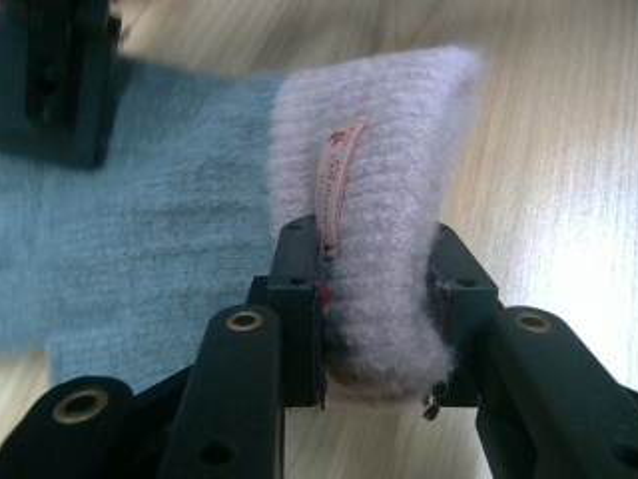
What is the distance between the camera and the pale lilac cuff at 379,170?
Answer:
94 mm
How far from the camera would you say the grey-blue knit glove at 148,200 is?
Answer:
131 mm
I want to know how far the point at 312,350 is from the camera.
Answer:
75 mm
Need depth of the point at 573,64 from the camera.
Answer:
152 mm
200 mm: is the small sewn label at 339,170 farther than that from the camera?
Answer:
Nope
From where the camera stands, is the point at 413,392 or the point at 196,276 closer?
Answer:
The point at 413,392
